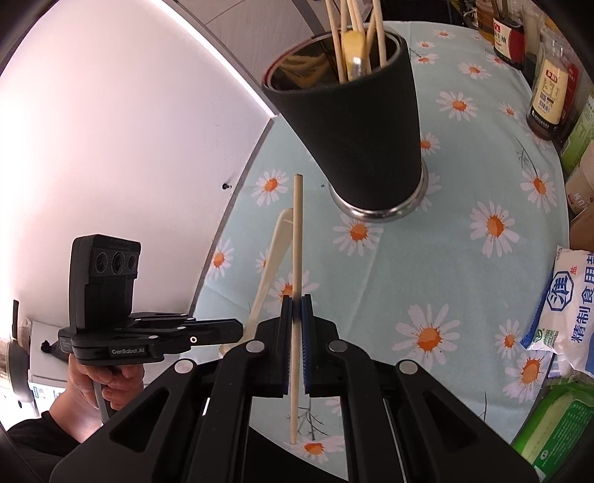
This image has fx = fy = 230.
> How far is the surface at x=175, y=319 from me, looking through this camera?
19.2 centimeters, roughly.
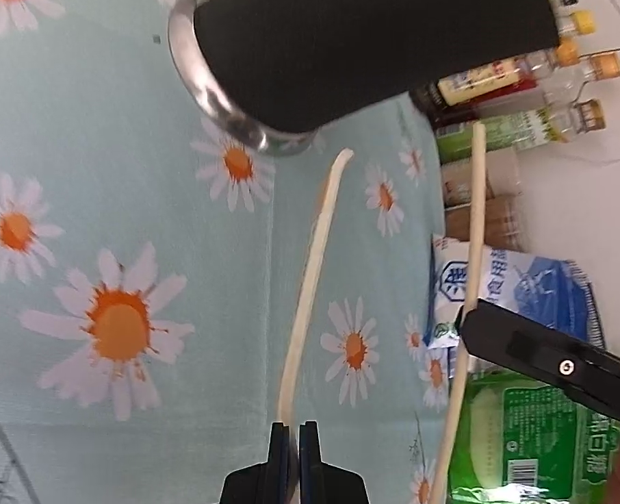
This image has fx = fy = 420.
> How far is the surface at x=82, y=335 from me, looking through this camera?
13.0 centimeters, roughly.
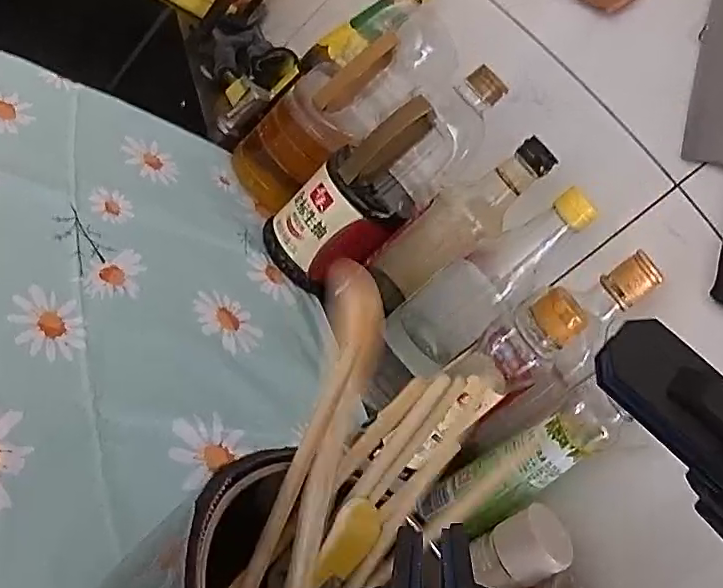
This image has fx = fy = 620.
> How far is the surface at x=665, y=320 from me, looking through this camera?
43.1 centimeters, roughly.
